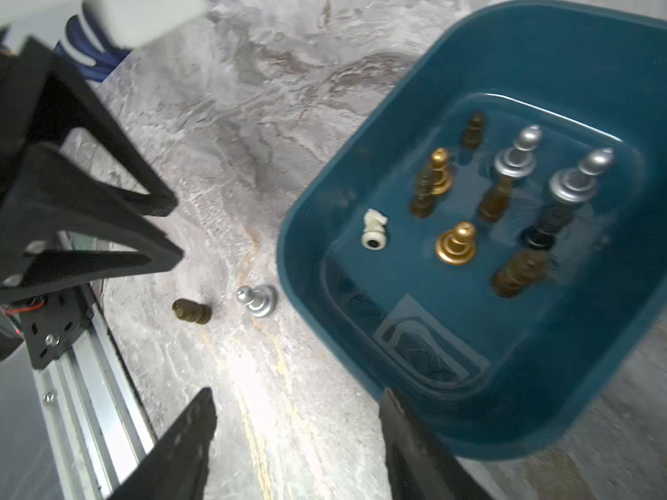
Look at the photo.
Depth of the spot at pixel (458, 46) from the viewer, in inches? The camera is 8.4 inches from the spot at pixel (458, 46).
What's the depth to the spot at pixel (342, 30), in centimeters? Estimated at 32.2 centimeters.
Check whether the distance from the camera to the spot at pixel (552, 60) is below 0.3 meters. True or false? true
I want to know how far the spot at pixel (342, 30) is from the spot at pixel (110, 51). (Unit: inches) It comes to 17.0 inches.
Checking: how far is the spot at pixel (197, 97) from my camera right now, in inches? Depth: 13.3 inches.
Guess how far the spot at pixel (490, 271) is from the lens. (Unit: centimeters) About 20.8 centimeters from the camera.
